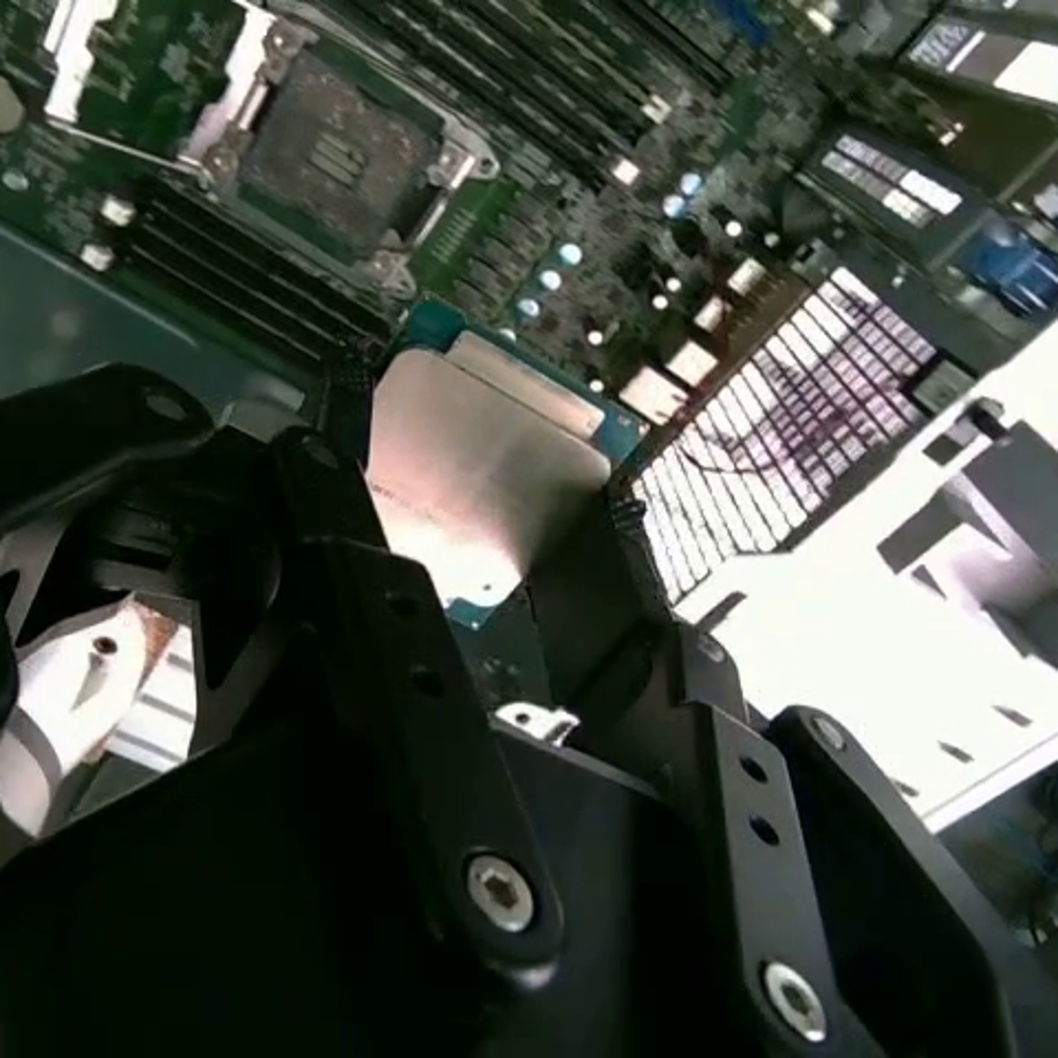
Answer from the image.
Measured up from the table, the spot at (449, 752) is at 0.293 meters.
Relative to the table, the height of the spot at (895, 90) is 0.051 meters.
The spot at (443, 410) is 0.217 meters above the table.
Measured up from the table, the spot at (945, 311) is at 0.109 meters.
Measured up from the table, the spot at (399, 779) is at 0.298 meters.
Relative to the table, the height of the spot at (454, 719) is 0.289 meters.
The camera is 0.339 meters above the table.
